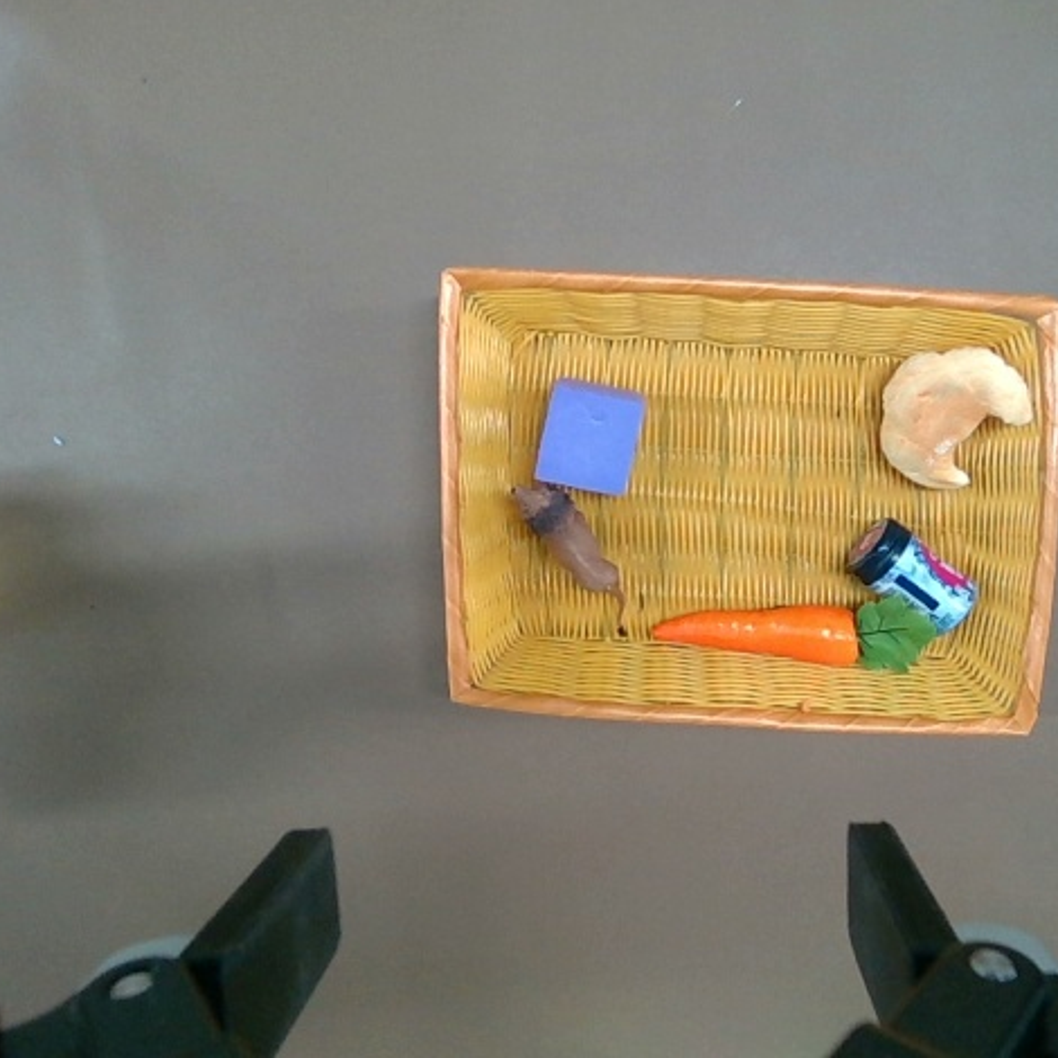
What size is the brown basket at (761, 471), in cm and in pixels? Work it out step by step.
Actual size ≈ 39.4 cm
Edge pixels: (445, 489), (1057, 518)
Apparent size = √((1057 - 445)² + (518 - 489)²) = 613 px
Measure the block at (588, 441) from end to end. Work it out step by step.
Actual size ≈ 6.6 cm
Edge pixels: (579, 487), (601, 386)
Apparent size = √((601 - 579)² + (487 - 386)²) = 103 px
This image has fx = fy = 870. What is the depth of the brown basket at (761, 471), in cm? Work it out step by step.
Depth = focal length × actual size / apparent size = 870 × 39.4 / 613 = 55.9 cm
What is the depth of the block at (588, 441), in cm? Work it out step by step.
Depth = focal length × actual size / apparent size = 870 × 6.6 / 103 = 55.7 cm
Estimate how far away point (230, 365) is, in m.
0.620
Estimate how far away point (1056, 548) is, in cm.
56.3
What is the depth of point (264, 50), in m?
0.594
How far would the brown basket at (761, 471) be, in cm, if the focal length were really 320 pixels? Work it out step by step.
Depth = focal length × actual size / apparent size = 320 × 39.4 / 613 = 20.6 cm
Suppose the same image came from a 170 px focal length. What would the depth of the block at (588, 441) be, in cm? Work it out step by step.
Depth = focal length × actual size / apparent size = 170 × 6.6 / 103 = 10.9 cm
